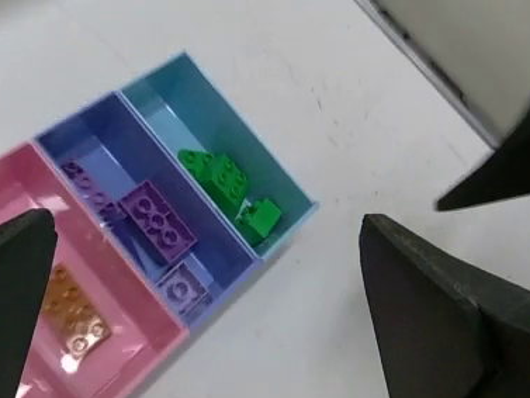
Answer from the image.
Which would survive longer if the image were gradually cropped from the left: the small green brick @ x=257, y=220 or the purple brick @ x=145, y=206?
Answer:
the small green brick
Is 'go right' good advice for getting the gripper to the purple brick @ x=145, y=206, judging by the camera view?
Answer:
no
